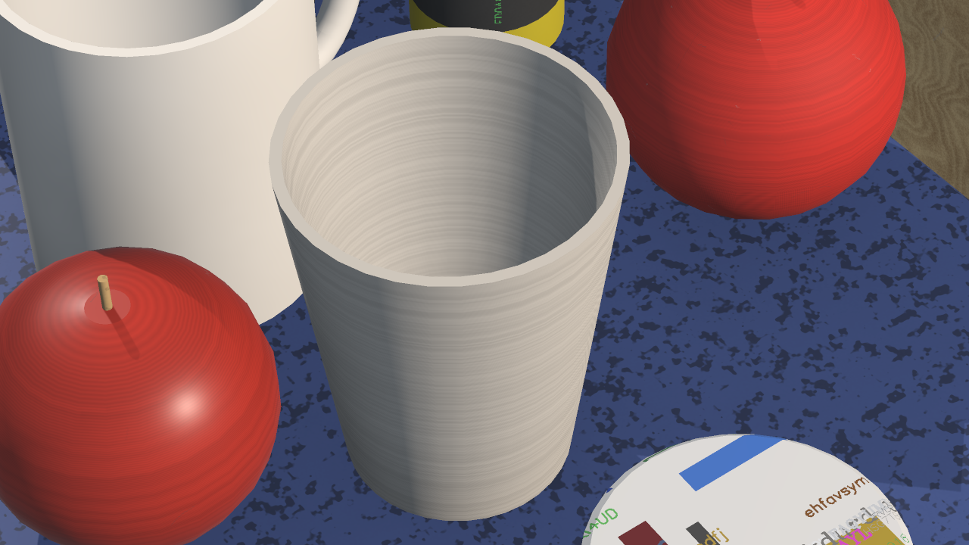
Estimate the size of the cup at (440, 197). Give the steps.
Actual size: about 12.5 cm
Opposite edges: (377, 495), (476, 29)
Size in the image = sqrt((476 - 377)^2 + (495 - 29)^2) = 476 px
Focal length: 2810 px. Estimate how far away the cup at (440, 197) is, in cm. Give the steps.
Depth = focal length * actual size / size in the image = 2810 * 12.5 / 476 = 73.8 cm
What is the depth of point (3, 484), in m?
0.682
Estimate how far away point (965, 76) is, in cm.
100.5
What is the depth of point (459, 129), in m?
0.708
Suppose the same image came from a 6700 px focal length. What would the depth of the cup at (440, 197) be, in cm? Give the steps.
Depth = focal length * actual size / size in the image = 6700 * 12.5 / 476 = 175.9 cm
